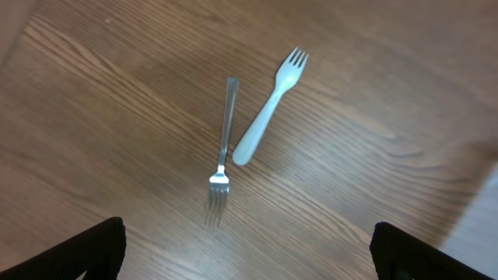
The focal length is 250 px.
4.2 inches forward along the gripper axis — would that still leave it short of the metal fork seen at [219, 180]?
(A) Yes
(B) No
A
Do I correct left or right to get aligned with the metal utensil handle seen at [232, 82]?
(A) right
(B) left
B
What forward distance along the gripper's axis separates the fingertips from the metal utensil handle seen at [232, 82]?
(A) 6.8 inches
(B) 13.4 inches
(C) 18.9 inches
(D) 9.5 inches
D
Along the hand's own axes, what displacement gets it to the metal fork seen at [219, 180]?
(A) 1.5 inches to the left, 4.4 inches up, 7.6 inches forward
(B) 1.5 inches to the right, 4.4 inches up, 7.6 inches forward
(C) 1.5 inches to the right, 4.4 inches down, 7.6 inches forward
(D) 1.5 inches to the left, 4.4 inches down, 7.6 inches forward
D
